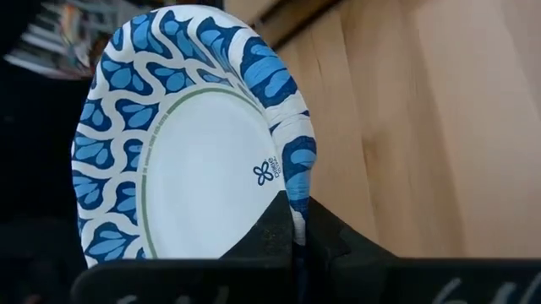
Comparing how far the spot at pixel (260, 236) and the spot at pixel (333, 104) are from the camera, the farther is the spot at pixel (333, 104).
The camera is separated from the spot at pixel (483, 57) by 5.8 inches.
In camera coordinates, the spot at pixel (286, 19) has a depth of 9.4 inches.
